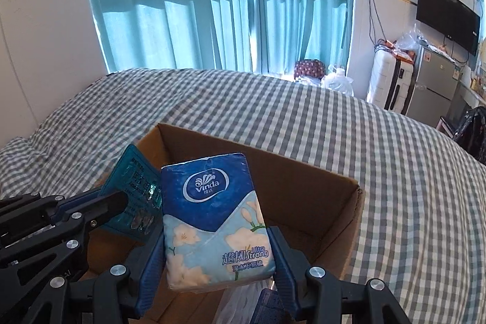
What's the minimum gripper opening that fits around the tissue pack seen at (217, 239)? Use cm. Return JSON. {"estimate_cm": 5.0}
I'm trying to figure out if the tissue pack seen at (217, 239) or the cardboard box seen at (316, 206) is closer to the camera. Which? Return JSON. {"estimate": "tissue pack"}
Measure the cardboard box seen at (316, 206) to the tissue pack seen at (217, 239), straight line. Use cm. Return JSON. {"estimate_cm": 12.7}
